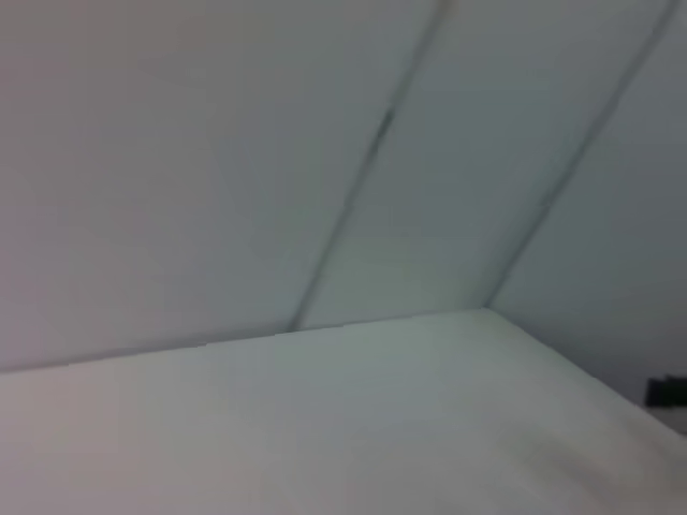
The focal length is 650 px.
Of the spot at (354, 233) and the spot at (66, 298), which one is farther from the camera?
spot at (354, 233)
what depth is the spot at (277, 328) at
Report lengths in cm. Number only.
58.3
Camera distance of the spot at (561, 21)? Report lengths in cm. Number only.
62.8
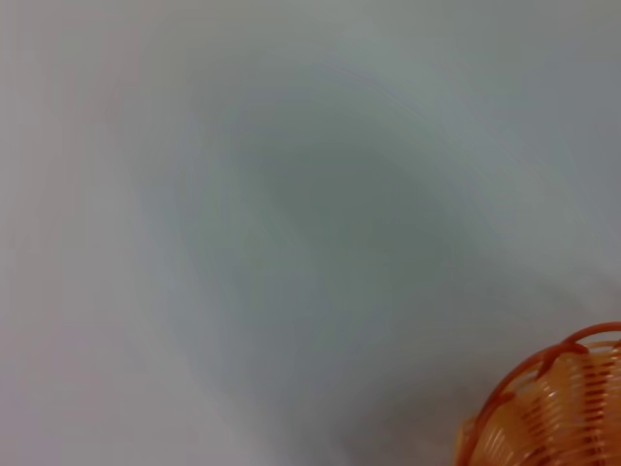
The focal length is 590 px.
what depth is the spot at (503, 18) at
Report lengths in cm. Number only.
34.2
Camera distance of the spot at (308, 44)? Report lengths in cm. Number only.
30.6
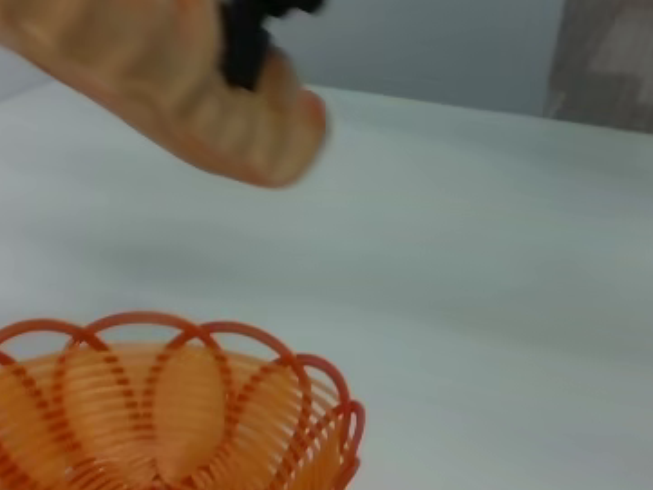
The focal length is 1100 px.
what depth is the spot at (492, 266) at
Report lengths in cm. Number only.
55.5
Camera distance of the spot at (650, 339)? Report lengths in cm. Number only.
49.1
